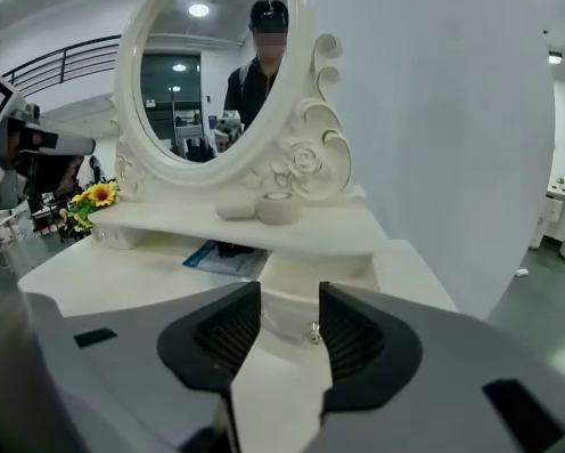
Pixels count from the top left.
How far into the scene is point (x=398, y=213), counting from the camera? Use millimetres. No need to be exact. The depth is 393 mm.
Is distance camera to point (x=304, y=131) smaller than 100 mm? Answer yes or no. no
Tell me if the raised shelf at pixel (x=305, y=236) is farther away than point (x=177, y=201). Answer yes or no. no
